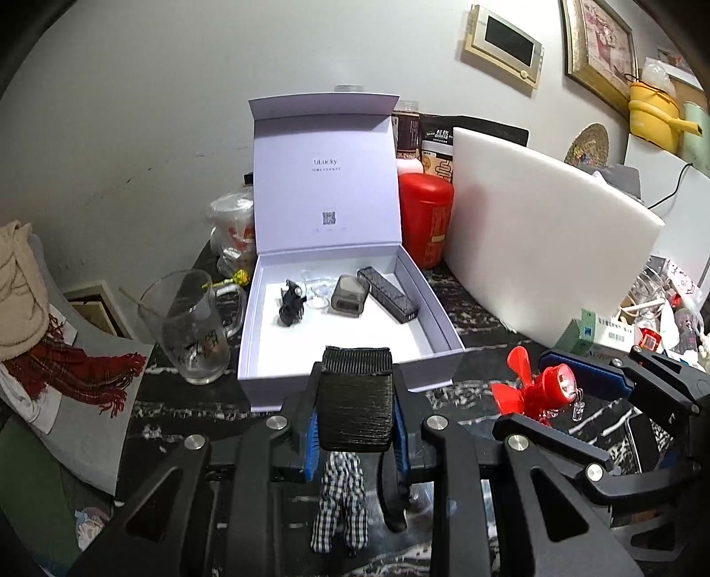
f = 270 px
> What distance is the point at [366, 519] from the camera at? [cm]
17.5 cm.
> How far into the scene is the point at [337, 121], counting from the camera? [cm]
36.9 cm.
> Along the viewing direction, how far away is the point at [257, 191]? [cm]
37.1 cm.
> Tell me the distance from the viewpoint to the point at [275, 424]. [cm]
7.7 cm.
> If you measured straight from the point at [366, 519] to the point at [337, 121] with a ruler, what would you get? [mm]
510 mm.
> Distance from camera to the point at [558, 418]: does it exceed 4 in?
Yep.
